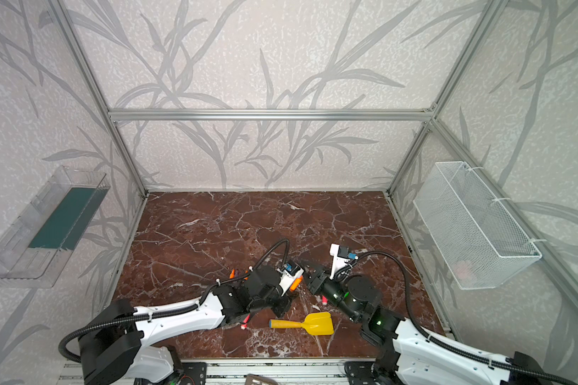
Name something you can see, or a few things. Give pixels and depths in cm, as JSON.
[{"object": "white wire mesh basket", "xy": [476, 249], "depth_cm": 78.4}, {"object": "yellow toy shovel", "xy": [316, 323], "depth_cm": 84.0}]
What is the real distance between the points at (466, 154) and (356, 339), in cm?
68.1
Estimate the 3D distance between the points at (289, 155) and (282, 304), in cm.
67.9
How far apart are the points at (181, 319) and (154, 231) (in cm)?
67.6
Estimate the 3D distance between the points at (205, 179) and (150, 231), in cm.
34.6
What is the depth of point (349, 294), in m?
0.577
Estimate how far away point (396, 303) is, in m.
0.899
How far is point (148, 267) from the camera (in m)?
0.986
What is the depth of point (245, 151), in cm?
112.1
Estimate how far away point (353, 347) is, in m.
0.809
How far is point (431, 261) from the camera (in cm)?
101.6
